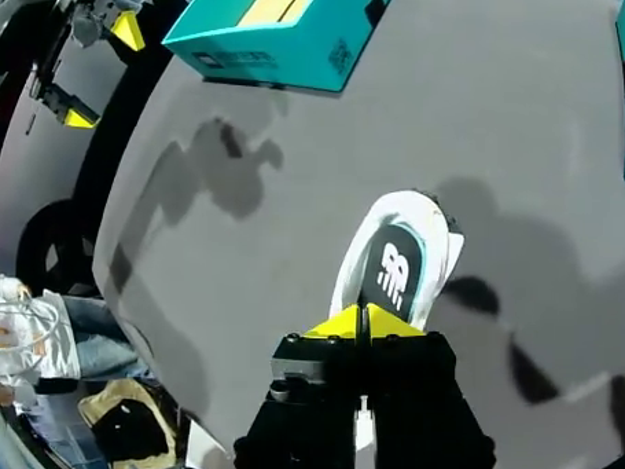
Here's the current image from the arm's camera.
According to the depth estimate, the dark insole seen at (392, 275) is 24.3 cm from the camera.
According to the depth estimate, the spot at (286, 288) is 37.2 cm from the camera.
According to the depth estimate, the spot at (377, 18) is 35.6 cm from the camera.
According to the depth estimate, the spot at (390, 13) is 35.5 cm from the camera.
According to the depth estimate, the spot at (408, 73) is 32.9 cm from the camera.
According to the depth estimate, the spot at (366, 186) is 33.8 cm from the camera.
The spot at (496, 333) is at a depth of 24.7 cm.
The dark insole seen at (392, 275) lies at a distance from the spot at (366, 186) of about 13.4 cm.
